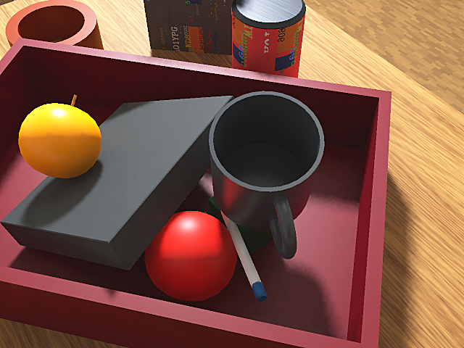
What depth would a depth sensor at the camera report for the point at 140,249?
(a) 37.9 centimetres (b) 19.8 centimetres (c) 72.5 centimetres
(a) 37.9 centimetres
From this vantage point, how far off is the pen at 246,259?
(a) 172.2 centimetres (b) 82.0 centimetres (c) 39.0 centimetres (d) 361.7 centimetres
(c) 39.0 centimetres
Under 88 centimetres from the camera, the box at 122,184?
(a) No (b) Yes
(b) Yes
